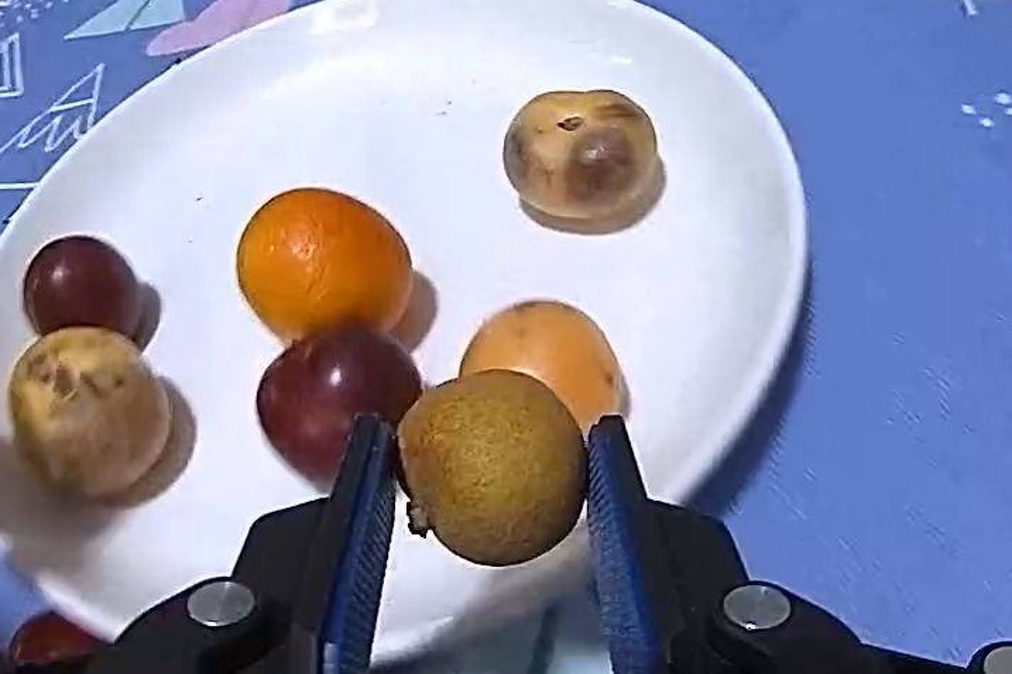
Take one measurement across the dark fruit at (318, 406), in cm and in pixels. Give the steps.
True size ≈ 3.8 cm
Opposite edges: (275, 447), (391, 338)
Size in pixels = √((391 − 275)² + (447 − 338)²) = 159 px
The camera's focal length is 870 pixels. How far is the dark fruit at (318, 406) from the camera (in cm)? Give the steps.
Depth = focal length × true size ÷ size in pixels = 870 × 3.8 ÷ 159 = 20.8 cm
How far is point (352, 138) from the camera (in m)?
0.315
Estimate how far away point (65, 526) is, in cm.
20.0
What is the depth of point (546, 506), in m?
0.113
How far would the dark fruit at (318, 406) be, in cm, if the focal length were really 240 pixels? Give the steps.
Depth = focal length × true size ÷ size in pixels = 240 × 3.8 ÷ 159 = 5.7 cm
